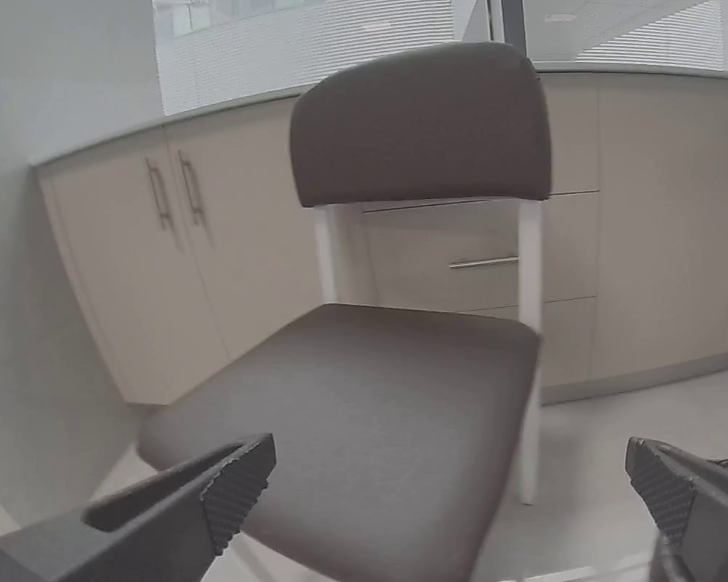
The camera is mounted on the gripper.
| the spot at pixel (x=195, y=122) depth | 69 centimeters |
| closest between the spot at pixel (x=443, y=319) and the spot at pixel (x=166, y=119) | the spot at pixel (x=443, y=319) |
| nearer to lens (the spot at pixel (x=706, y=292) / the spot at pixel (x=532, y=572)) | the spot at pixel (x=532, y=572) |
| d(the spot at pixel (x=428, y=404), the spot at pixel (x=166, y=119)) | 71 centimeters |
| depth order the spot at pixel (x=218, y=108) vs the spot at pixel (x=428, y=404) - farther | the spot at pixel (x=218, y=108) |
